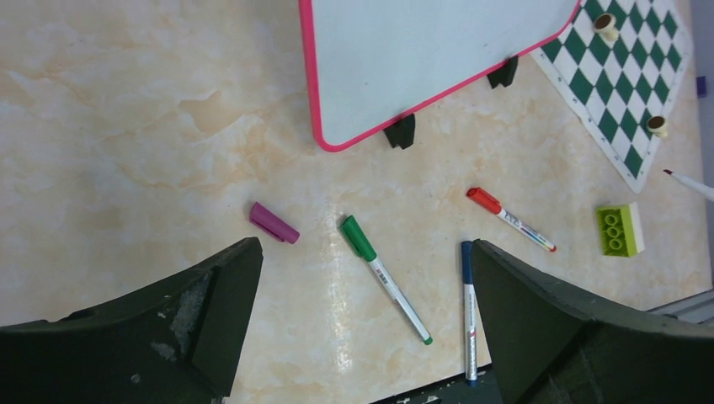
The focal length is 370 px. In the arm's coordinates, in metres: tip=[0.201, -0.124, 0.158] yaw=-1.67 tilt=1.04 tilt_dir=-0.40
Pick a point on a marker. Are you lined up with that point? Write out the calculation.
Marker: at (350, 229)
Spot straight below the gripper: (275, 243)
Offset right in the picture ≈ 0.059 m
Offset up in the picture ≈ 0.012 m
Picture right, in the arm's axes = (cos(yaw), sin(yaw)) = (cos(-1.67), sin(-1.67)) = (-0.099, -0.995)
Picture up, in the arm's axes = (-sin(yaw), cos(yaw)) = (0.995, -0.099)
Move = offset right × picture right + offset up × picture up = 0.059 × (-0.099, -0.995) + 0.012 × (0.995, -0.099) = (0.006, -0.060) m
New position = tip + move = (0.201, -0.124) + (0.006, -0.060) = (0.207, -0.184) m
Length of the move = √(0.006² + (-0.060)²) = 0.060 m
Lined up (within 0.02 m)? 0.060 ≥ 0.02, so no
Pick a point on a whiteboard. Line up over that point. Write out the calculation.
Whiteboard: at (397, 50)
Spot straight below the gripper: (275, 243)
Offset right in the picture ≈ 0.065 m
Offset up in the picture ≈ 0.137 m
Picture right, in the arm's axes = (cos(yaw), sin(yaw)) = (cos(-1.67), sin(-1.67)) = (-0.099, -0.995)
Picture up, in the arm's axes = (-sin(yaw), cos(yaw)) = (0.995, -0.099)
Move = offset right × picture right + offset up × picture up = 0.065 × (-0.099, -0.995) + 0.137 × (0.995, -0.099) = (0.130, -0.078) m
New position = tip + move = (0.201, -0.124) + (0.130, -0.078) = (0.331, -0.202) m
Length of the move = √(0.130² + (-0.078)²) = 0.152 m
Lined up already (within 0.02 m)? 0.152 ≥ 0.02, so no
